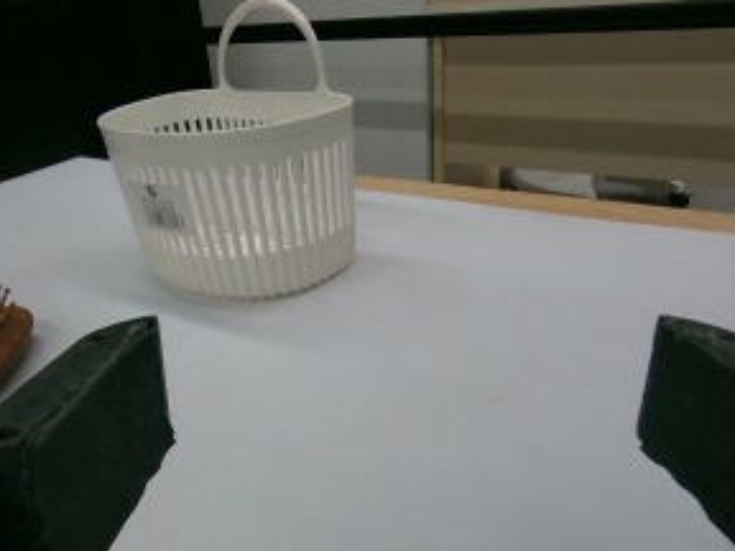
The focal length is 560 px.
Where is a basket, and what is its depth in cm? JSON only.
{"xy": [233, 159], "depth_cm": 28.1}
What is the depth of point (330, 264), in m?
0.338
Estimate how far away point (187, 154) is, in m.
0.280
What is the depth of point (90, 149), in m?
1.536
